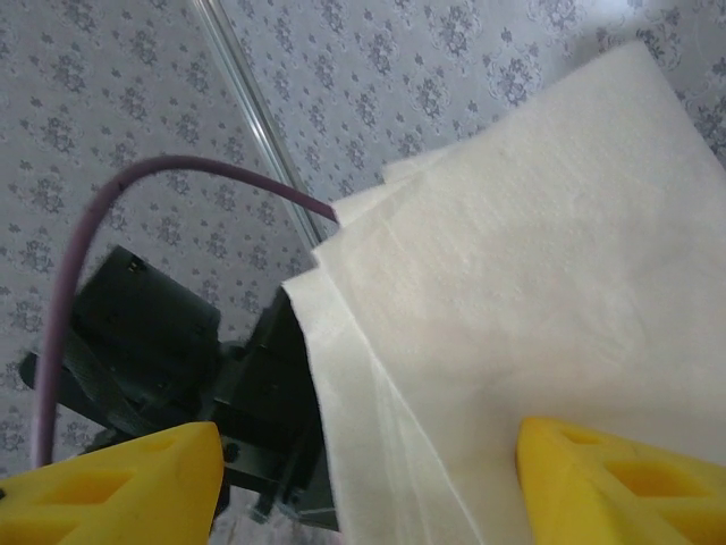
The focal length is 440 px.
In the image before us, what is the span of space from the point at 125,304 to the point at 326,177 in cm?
64.7

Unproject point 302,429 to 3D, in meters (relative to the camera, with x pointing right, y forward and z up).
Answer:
(-0.021, 0.147, -0.052)

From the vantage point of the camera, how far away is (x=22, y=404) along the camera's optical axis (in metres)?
0.629

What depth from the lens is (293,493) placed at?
0.457ft

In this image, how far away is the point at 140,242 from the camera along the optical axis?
71.1 cm

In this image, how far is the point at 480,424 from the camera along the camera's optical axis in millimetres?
95

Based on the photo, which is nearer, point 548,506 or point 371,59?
point 548,506

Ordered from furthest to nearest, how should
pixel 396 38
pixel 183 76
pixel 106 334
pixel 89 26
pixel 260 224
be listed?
pixel 260 224
pixel 183 76
pixel 89 26
pixel 396 38
pixel 106 334

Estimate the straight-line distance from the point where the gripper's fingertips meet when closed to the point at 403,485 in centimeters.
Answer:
1.3

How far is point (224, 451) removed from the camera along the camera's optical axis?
14.1 cm

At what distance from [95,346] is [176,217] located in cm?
61.4

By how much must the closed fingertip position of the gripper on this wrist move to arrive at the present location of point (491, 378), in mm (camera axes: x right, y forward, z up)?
(27, 4, 12)

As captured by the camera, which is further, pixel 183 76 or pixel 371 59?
pixel 183 76

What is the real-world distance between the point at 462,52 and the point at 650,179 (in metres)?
0.444

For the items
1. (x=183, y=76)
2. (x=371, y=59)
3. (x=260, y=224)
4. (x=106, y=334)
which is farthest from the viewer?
(x=260, y=224)

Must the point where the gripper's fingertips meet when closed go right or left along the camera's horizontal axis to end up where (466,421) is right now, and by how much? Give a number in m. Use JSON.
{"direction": "right", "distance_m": 0.021}

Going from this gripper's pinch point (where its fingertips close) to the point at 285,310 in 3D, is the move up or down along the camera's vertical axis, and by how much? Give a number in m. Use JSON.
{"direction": "up", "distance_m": 0.023}

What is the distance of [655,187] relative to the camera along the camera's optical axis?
0.104 meters

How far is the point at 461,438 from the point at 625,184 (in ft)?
0.231

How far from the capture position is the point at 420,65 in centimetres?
53.2

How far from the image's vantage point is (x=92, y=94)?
0.640 m

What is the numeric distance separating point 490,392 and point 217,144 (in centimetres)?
77.5

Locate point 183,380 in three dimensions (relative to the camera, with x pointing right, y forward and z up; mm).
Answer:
(-78, 190, -46)

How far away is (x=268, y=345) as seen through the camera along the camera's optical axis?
0.142 meters

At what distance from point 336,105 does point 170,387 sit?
571 millimetres

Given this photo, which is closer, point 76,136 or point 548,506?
point 548,506

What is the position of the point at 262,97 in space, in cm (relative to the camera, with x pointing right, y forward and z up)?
(-18.0, 78.0, 31.1)
